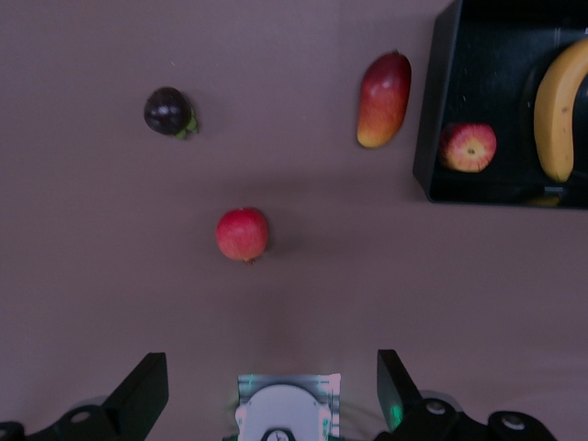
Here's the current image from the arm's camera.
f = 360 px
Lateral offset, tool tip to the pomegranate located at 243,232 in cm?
My estimate is 6.6 centimetres left.

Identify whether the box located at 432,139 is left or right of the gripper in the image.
That's right.

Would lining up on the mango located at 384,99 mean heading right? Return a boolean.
True

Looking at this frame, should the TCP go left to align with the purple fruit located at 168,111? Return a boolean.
True

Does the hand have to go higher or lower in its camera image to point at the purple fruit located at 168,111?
That's a move up.

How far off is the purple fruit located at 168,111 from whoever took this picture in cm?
The purple fruit located at 168,111 sits about 45.3 centimetres away.

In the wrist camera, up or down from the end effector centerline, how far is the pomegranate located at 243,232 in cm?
Nudge it 2.1 centimetres up.

